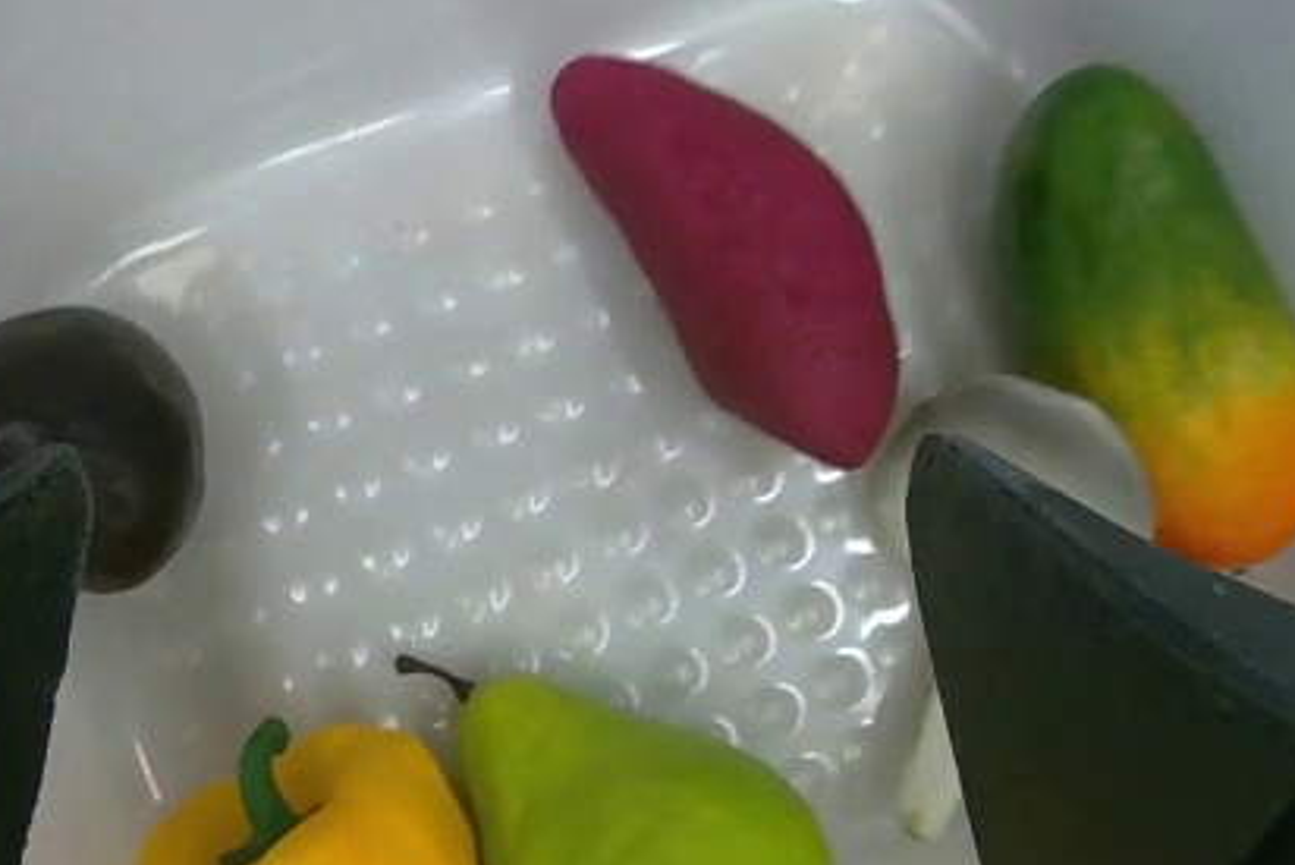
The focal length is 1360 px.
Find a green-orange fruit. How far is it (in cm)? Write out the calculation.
Location: (1145, 309)
Endpoints: (1032, 104), (1271, 554)
Apparent span = √((1271 − 1032)² + (554 − 104)²) = 510 px
Physical span ≈ 11.5 cm
Distance from the camera = focal length × physical span / apparent span = 1360 × 11.5 / 510 = 30.7 cm
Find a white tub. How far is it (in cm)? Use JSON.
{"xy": [99, 20], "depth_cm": 24.7}
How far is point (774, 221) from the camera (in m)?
0.302
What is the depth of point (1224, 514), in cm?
30.0
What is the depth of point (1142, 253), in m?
0.298
